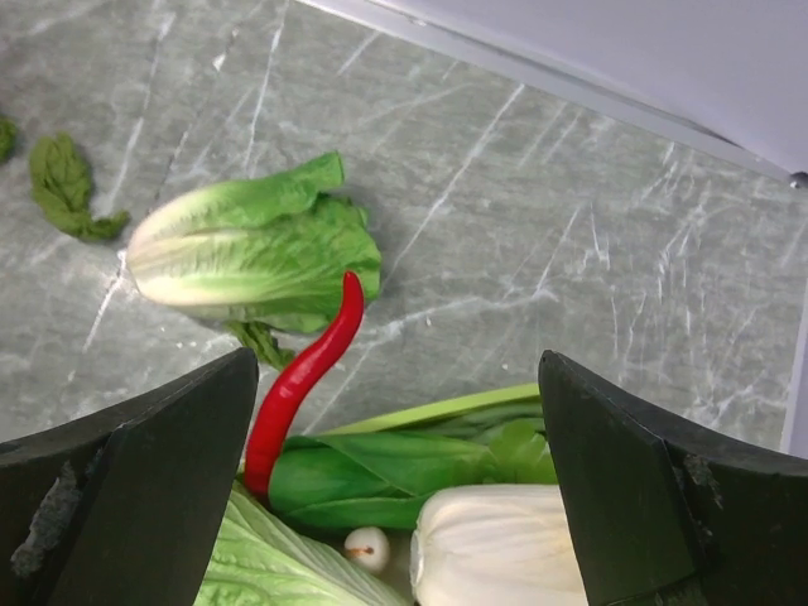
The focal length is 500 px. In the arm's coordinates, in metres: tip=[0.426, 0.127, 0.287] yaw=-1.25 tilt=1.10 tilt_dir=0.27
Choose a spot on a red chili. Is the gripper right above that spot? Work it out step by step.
Red chili: pixel (316, 360)
Where the gripper would land: (378, 393)
Gap right in the image ≈ -0.038 m
Gap up in the image ≈ 0.013 m
Image right, in the arm's axes = (cos(yaw), sin(yaw)) = (cos(-1.25), sin(-1.25)) = (0.315, -0.949)
Image up, in the arm's axes = (-sin(yaw), cos(yaw)) = (0.949, 0.315)
Move = gap right × image right + gap up × image up = -0.038 × (0.315, -0.949) + 0.013 × (0.949, 0.315) = (0.000, 0.040) m
New position = tip + move = (0.426, 0.127) + (0.000, 0.040) = (0.426, 0.167) m
Length of the move = √(0.000² + 0.040²) = 0.040 m
Lined up (within 0.02 m)? 0.040 ≥ 0.02, so no
